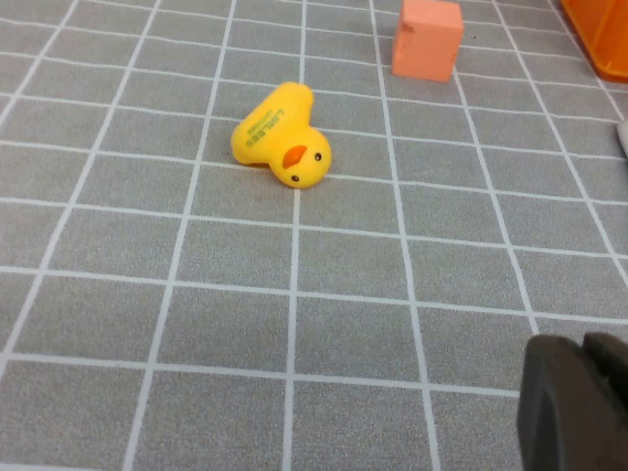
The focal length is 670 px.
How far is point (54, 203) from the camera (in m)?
0.29
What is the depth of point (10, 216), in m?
0.29
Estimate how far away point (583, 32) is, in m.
0.47
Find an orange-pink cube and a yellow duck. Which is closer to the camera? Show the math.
Orange-pink cube: at (430, 24), depth ≈ 39.2 cm
Yellow duck: at (276, 137), depth ≈ 30.8 cm
Compare the depths: 30.8 < 39.2
Closer: yellow duck
